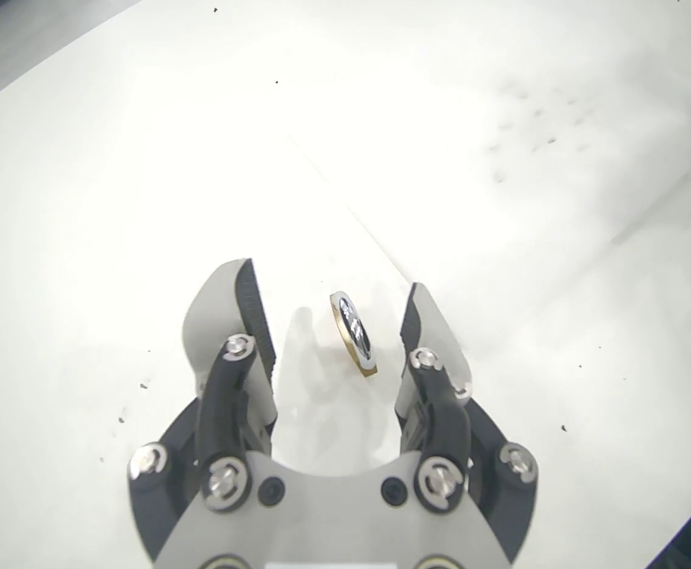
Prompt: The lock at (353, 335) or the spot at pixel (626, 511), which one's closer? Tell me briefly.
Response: That's the lock at (353, 335).

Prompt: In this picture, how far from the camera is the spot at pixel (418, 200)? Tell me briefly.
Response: I'd say 19.6 centimetres.

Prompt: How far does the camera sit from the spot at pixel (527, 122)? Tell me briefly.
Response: The spot at pixel (527, 122) sits about 20.8 centimetres away.

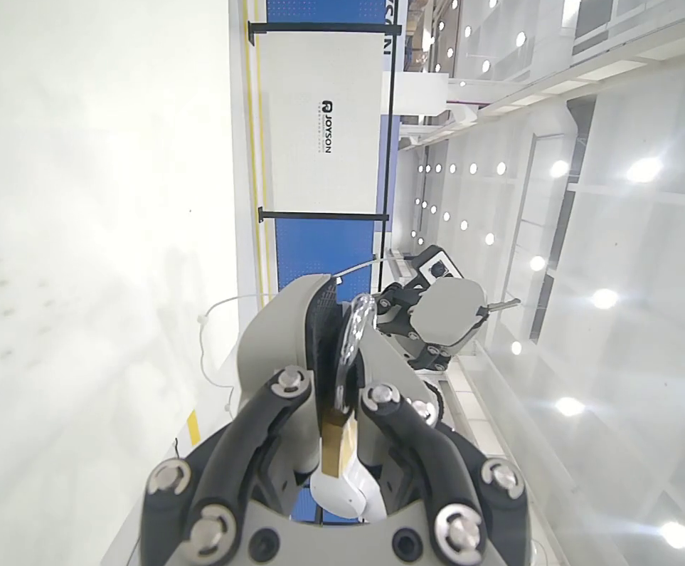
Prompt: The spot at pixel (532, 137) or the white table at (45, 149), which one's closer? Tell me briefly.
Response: That's the white table at (45, 149).

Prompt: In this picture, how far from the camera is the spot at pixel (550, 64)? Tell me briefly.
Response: I'd say 544.0 centimetres.

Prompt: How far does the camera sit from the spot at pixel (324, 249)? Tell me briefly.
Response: The spot at pixel (324, 249) sits about 327.4 centimetres away.

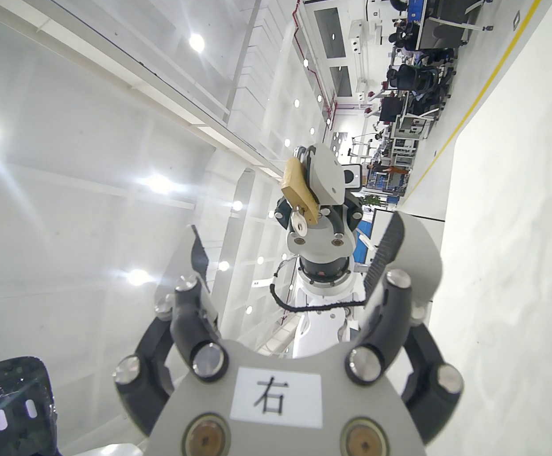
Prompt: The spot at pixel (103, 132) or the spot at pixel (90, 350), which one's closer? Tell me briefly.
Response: That's the spot at pixel (103, 132).

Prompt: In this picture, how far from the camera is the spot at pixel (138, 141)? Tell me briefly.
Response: I'd say 305.9 centimetres.

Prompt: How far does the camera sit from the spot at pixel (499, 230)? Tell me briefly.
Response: The spot at pixel (499, 230) sits about 30.1 centimetres away.

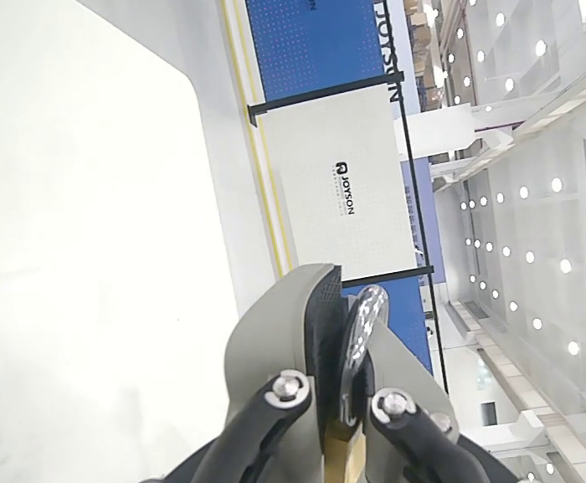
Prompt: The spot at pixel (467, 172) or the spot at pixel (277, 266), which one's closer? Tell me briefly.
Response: That's the spot at pixel (277, 266).

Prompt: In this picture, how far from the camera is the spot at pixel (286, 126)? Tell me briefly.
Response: I'd say 315.0 centimetres.

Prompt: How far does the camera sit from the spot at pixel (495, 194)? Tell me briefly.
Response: The spot at pixel (495, 194) sits about 704.4 centimetres away.

